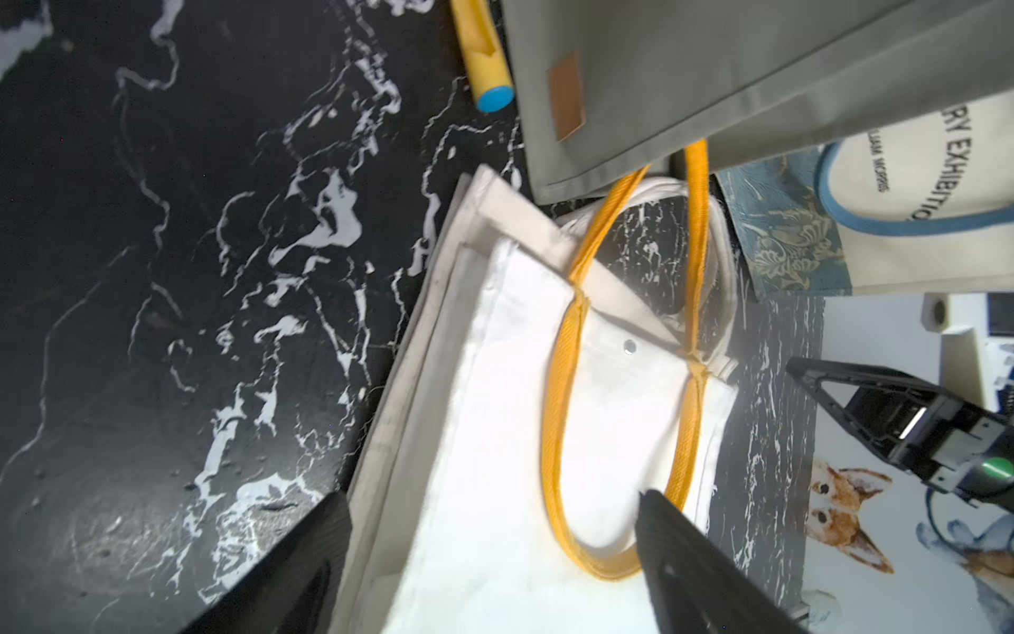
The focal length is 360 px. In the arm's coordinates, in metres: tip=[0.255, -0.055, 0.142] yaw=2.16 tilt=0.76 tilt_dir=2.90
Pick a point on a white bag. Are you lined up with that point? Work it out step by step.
White bag: at (494, 439)
Spot straight below the gripper: (362, 405)
Offset right in the picture: about 0.068 m
Offset up in the picture: about -0.022 m
Picture right, in the arm's axes = (cos(yaw), sin(yaw)) = (cos(2.16), sin(2.16)) = (-0.556, 0.831)
Picture up, in the arm's axes = (-sin(yaw), cos(yaw)) = (-0.831, -0.556)
Move = offset right * picture right + offset up * picture up = 0.068 * (-0.556, 0.831) + (-0.022) * (-0.831, -0.556) = (-0.020, 0.069) m
New position = tip + move = (0.255, -0.055) + (-0.020, 0.069) = (0.235, 0.014) m
Distance to move = sqrt((-0.020)^2 + 0.069^2) = 0.072 m
Lined up (within 0.02 m)? 0.072 >= 0.02, so no
